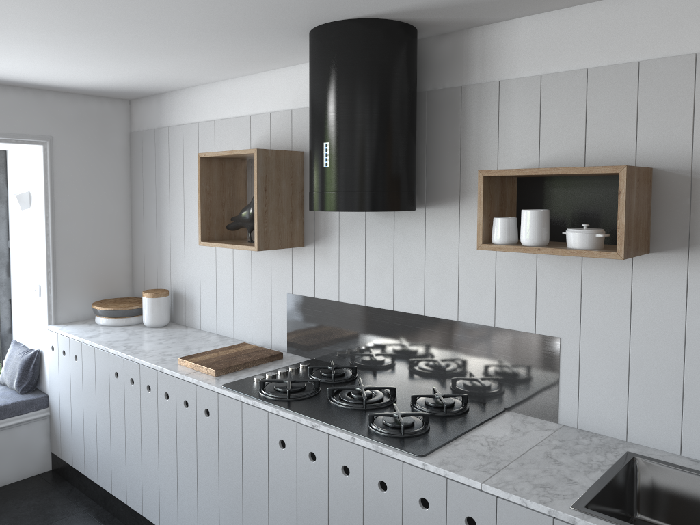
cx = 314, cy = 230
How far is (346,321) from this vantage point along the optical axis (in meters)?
2.72

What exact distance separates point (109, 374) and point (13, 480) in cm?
109

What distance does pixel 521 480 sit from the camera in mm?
1662

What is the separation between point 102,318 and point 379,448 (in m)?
2.28

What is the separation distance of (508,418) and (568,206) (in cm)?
76

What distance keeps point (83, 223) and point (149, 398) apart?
1.41m

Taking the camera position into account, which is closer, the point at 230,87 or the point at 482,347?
the point at 482,347

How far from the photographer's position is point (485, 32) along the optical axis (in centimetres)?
220

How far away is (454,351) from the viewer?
2.34m

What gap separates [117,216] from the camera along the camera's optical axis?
3.93 m

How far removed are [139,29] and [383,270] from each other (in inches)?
53.3

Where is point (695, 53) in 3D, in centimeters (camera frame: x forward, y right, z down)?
(174, 110, -51)

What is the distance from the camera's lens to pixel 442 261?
2361 millimetres

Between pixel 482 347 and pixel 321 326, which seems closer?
pixel 482 347

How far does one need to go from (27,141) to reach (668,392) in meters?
3.37

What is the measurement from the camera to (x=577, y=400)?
2.02m

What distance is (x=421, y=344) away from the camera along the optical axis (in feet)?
8.02

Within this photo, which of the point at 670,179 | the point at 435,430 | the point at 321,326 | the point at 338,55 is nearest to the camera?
the point at 670,179

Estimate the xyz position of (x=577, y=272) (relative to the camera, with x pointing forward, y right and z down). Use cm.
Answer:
(200, 87, 14)

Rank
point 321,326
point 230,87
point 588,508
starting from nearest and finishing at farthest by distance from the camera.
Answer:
point 588,508 < point 321,326 < point 230,87

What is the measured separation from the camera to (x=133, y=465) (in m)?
2.97

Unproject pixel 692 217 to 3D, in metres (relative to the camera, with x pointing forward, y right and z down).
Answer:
(1.77, 1.10, -0.04)

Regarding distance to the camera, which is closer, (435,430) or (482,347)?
(435,430)
